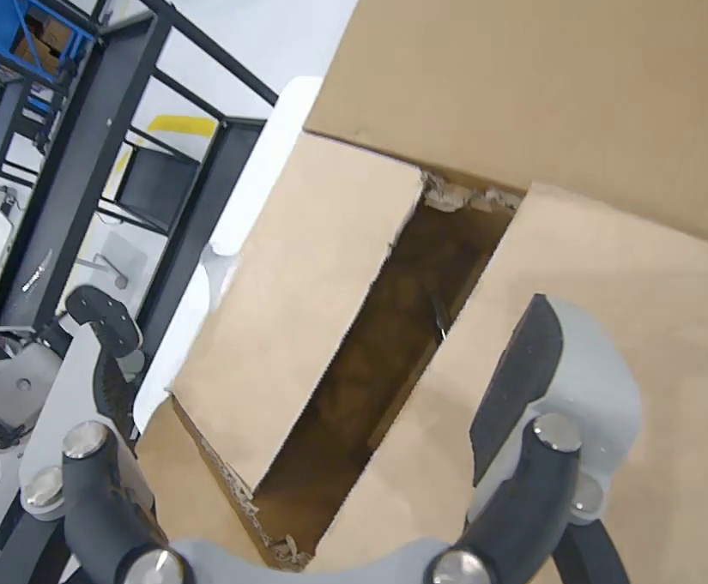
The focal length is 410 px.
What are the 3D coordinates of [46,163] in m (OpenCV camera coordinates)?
(-0.598, -0.244, 0.740)

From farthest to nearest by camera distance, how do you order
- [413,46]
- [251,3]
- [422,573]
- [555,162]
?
[251,3] > [413,46] > [555,162] > [422,573]

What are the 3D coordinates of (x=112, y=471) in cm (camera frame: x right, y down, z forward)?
(-4.4, 3.3, 7.3)

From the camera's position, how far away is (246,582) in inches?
2.30

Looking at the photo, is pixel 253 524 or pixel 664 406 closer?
pixel 664 406

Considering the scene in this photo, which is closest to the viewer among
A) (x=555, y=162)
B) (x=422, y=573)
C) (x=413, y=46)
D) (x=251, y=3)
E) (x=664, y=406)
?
(x=422, y=573)

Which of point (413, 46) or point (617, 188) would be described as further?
point (413, 46)

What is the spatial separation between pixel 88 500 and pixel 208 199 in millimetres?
1028

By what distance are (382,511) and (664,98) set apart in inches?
8.12

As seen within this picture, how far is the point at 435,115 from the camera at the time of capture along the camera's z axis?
224 mm

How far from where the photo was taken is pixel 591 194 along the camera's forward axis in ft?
0.56

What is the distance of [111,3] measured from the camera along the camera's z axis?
9.017 ft

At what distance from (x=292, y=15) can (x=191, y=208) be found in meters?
1.12

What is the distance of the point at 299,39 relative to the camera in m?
1.57

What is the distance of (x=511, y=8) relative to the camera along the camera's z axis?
0.20m

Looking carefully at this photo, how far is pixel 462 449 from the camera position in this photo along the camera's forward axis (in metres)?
0.17

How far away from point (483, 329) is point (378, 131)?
137 millimetres

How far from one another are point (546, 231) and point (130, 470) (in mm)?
170

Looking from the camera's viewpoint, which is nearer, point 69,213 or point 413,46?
point 413,46

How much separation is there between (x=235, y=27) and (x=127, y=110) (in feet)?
5.32

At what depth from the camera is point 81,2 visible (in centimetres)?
266.7

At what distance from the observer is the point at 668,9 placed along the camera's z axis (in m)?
0.16

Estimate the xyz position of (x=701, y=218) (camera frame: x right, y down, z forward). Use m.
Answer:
(0.123, -0.025, 0.148)
